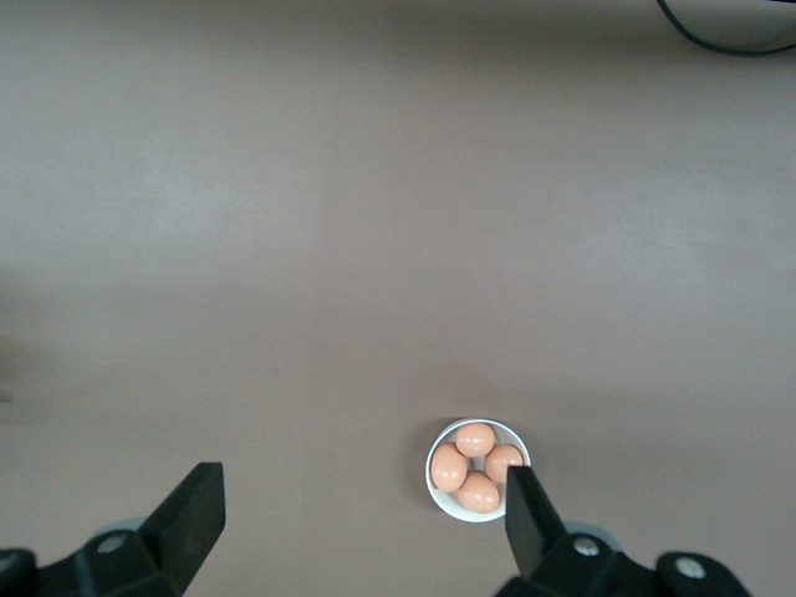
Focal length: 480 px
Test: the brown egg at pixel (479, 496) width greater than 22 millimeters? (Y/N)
Y.

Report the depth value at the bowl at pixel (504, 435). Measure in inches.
It's 22.1 inches away.

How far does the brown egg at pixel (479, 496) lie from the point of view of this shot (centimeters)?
About 52.2 centimeters from the camera.

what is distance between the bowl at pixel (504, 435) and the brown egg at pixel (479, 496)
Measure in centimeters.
That's roughly 7.7 centimeters.

